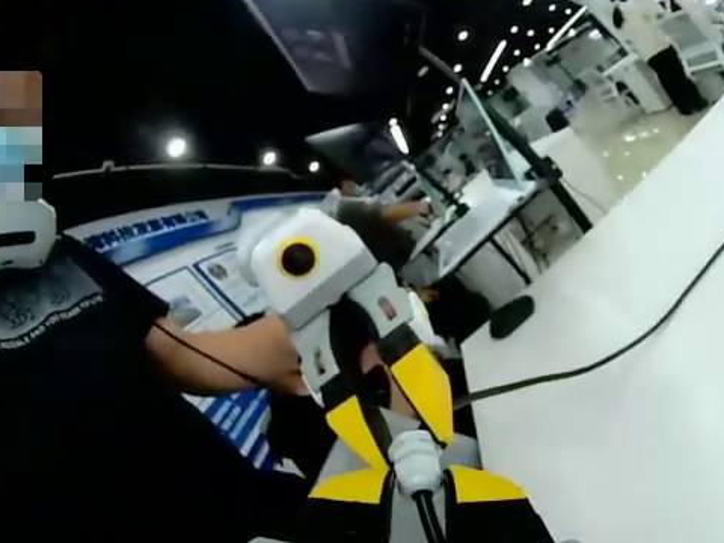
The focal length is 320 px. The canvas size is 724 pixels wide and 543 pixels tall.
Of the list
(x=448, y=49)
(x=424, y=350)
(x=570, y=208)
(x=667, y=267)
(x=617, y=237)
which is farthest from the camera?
(x=448, y=49)

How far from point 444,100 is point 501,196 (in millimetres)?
5823

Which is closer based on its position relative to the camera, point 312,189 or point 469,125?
point 469,125

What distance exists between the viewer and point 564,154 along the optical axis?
1573 millimetres

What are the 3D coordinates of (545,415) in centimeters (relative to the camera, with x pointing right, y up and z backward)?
(20.8, -16.2, -29.5)

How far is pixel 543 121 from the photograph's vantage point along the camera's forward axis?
12.919 ft

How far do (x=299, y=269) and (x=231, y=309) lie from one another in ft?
6.108

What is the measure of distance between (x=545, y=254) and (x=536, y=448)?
226.6cm

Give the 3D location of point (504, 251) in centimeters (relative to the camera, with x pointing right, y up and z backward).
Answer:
(77.8, 12.8, -163.9)

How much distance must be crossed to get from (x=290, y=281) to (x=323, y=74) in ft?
2.450

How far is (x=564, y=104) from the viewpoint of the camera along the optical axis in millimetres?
4007

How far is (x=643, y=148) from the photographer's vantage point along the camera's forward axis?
2054 mm

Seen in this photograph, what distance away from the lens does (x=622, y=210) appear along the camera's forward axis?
463mm

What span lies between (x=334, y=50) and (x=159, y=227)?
1.852 metres

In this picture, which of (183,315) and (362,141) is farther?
(183,315)

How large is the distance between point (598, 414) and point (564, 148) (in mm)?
1888

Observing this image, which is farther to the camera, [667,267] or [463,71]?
[463,71]

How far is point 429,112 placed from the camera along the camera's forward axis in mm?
5577

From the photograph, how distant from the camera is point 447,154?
5384 mm

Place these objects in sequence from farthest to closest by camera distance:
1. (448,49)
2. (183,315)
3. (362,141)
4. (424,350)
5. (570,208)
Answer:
(448,49), (183,315), (362,141), (570,208), (424,350)

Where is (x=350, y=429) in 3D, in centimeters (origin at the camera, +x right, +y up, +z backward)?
(-0.8, -8.2, -15.3)

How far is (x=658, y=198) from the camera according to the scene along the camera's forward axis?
0.378 meters

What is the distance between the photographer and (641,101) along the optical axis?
7.497 feet
